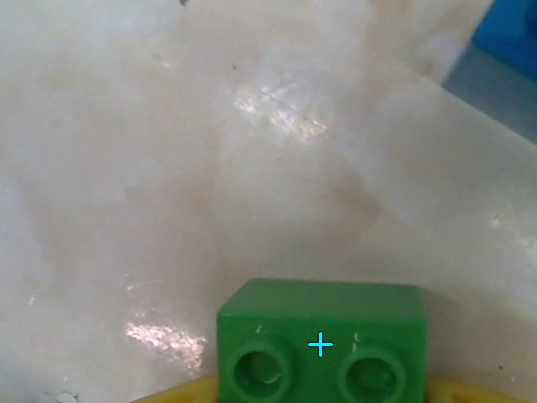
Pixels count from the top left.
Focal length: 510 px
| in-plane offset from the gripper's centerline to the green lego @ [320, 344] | left: 0 cm; up: 2 cm |
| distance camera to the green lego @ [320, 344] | 8 cm |
